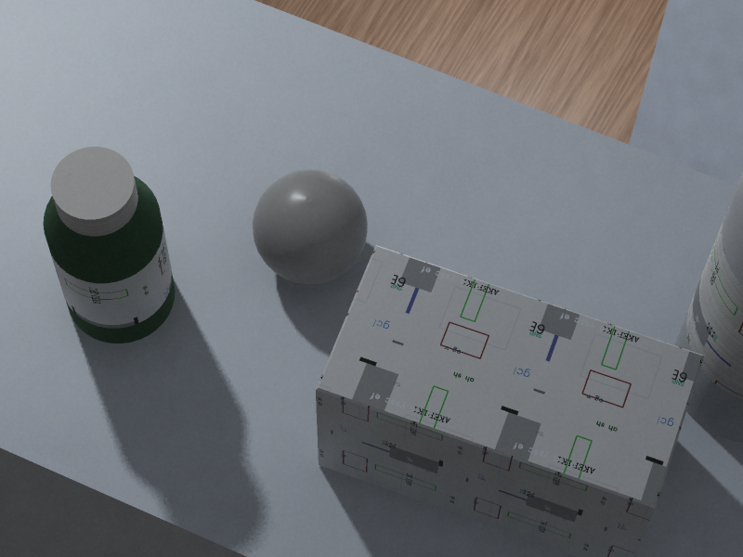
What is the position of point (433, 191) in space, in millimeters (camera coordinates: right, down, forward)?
(26, -36, 780)

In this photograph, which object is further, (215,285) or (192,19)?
(192,19)

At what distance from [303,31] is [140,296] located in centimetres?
16.1

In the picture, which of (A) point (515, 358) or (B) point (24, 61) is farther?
(B) point (24, 61)

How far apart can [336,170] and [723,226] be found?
0.196 m

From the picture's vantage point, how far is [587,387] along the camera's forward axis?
658 mm

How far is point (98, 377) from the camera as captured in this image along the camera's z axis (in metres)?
0.742

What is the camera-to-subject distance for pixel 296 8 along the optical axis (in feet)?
4.935

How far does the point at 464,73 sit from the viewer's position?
147.9cm

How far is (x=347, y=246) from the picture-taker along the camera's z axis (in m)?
0.731

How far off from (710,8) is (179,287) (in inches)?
13.09

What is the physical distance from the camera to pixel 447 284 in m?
0.675

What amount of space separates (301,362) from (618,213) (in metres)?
0.147

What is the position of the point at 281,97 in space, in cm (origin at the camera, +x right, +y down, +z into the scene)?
(-3.8, -7.7, 79.9)

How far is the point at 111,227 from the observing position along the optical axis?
2.218 feet

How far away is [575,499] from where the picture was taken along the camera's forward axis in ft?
2.164
